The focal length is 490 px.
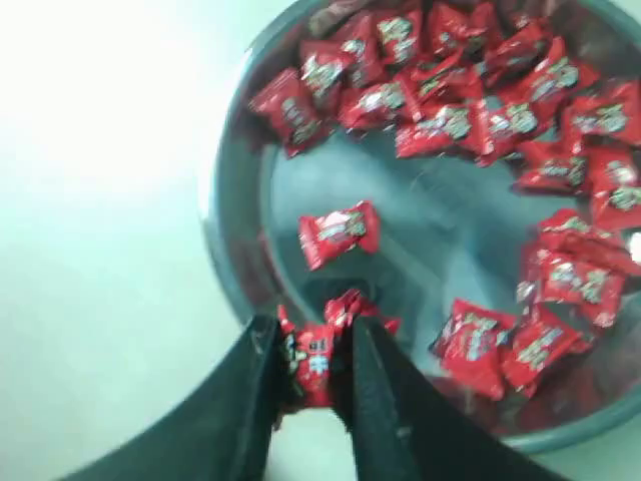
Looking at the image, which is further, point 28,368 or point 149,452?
point 28,368

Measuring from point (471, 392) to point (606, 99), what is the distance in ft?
0.498

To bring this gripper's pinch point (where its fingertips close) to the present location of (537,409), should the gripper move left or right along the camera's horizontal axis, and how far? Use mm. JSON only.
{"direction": "right", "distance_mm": 95}

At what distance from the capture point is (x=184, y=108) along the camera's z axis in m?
0.272

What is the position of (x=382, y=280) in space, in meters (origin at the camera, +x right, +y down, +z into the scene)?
(0.032, 0.031, 0.253)

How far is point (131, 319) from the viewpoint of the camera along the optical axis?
260 millimetres

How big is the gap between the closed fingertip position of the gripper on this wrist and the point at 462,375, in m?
0.129

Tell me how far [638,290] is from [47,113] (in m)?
0.315

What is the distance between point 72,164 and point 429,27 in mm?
204

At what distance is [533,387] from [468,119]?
0.418 ft

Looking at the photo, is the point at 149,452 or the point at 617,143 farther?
the point at 617,143

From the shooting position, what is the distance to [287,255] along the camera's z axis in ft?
0.837

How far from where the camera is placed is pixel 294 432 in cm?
24.8

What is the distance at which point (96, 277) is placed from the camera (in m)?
0.264

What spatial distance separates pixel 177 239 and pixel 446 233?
141mm

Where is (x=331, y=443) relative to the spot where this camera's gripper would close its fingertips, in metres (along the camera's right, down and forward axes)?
(0.006, 0.079, 0.126)

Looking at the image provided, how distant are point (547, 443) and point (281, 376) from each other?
14.8 cm

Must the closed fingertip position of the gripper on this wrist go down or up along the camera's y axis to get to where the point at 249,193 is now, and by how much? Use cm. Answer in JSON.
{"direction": "up", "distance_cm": 4.5}

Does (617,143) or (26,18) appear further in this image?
(26,18)

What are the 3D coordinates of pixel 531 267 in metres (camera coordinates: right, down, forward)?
(0.104, 0.023, 0.243)

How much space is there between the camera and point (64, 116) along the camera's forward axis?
0.276m

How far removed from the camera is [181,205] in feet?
0.871

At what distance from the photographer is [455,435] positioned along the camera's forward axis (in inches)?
2.77

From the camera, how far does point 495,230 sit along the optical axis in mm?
252

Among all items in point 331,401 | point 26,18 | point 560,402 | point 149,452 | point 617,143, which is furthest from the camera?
point 26,18

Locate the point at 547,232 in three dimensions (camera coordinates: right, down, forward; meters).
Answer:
(0.110, 0.006, 0.240)

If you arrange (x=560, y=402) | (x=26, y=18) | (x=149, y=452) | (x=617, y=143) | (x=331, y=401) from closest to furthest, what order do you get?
(x=149, y=452) < (x=331, y=401) < (x=560, y=402) < (x=617, y=143) < (x=26, y=18)
